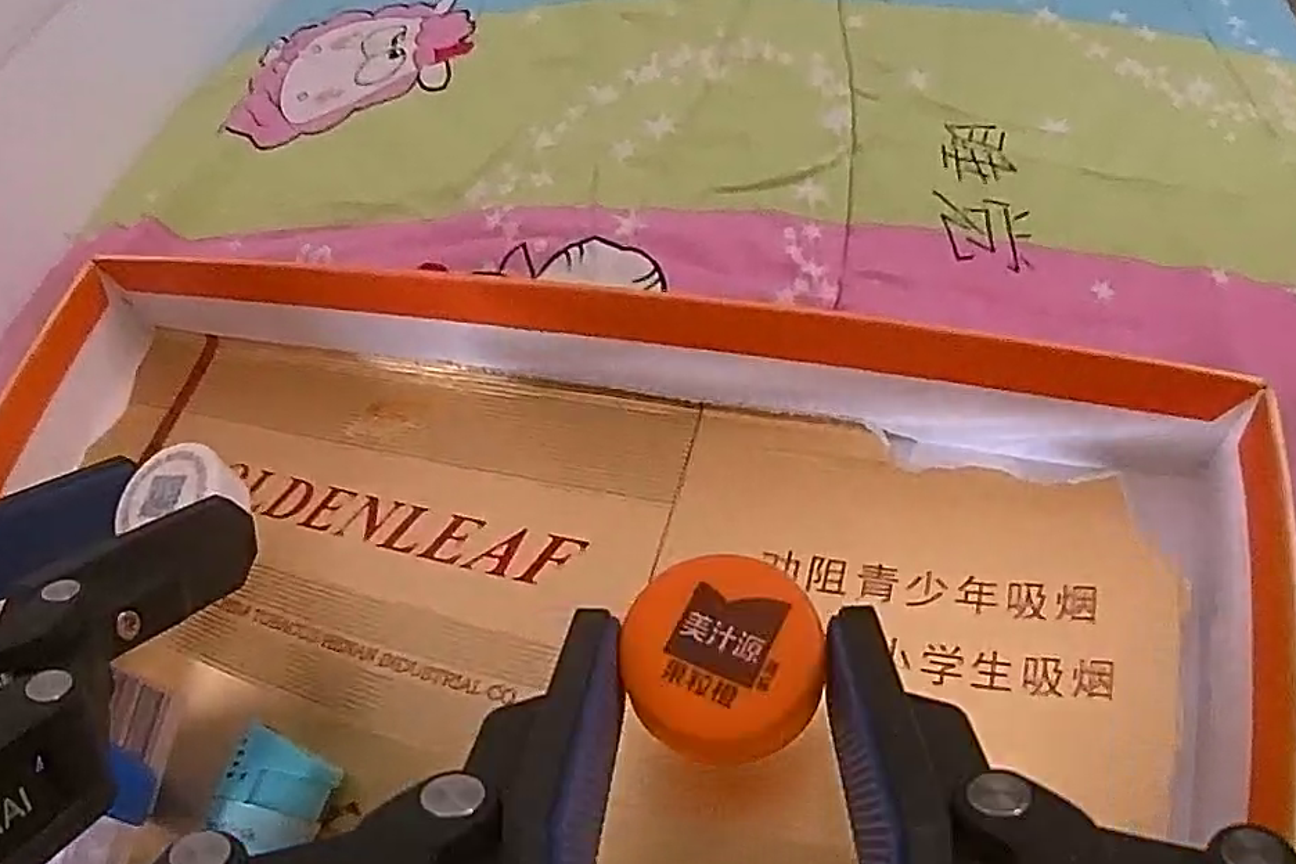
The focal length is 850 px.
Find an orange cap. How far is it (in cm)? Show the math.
Location: (719, 643)
Edges: (722, 555), (722, 765)
Apparent size = 765 − 555 = 210 px
True size ≈ 3.0 cm
Distance from the camera = focal length × true size ÷ apparent size = 850 × 3.0 ÷ 210 = 12.1 cm
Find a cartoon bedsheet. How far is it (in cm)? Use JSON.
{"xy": [964, 81], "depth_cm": 25.0}
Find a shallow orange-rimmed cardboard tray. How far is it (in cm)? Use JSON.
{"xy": [1180, 449], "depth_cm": 15.1}
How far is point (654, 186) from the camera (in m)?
0.230
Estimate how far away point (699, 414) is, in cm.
18.1
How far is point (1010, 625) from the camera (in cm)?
14.7
